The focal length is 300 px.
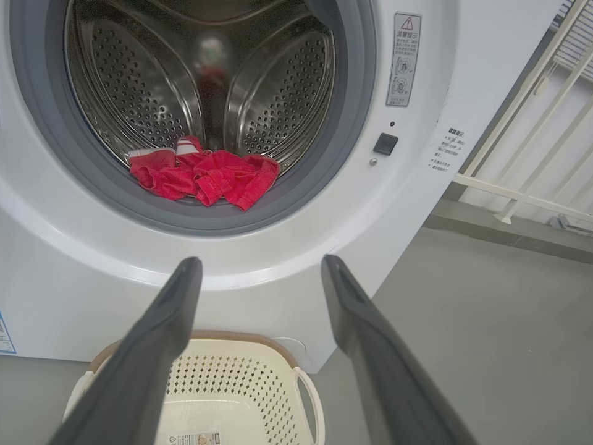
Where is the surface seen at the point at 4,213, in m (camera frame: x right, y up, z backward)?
(-0.298, 0.009, -0.265)

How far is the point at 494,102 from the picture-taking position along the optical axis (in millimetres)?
309

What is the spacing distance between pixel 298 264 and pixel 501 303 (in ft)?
2.899

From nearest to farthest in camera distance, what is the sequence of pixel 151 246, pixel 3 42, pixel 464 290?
pixel 3 42 < pixel 151 246 < pixel 464 290

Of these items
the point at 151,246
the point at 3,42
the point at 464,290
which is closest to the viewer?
the point at 3,42

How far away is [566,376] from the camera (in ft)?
2.697

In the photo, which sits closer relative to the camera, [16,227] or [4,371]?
[16,227]

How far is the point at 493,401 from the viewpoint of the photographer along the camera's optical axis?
672 millimetres

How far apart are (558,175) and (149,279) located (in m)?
1.588

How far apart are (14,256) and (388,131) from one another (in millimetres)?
431

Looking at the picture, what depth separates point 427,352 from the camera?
2.358ft

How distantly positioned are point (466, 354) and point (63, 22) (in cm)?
94.2

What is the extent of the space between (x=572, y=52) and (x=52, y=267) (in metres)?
1.543

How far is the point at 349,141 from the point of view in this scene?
1.037 feet

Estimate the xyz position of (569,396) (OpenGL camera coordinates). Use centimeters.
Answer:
(65.4, -41.7, -76.8)

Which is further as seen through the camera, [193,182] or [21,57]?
[193,182]

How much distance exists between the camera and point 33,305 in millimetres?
342

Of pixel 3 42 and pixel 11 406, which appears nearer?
pixel 3 42

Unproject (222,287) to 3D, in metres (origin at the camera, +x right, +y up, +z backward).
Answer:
(-0.096, -0.084, -0.384)

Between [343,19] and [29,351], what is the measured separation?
58.4 cm

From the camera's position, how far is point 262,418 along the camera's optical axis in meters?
0.464

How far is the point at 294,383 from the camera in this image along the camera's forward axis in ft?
1.376

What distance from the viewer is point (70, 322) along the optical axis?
1.216 ft
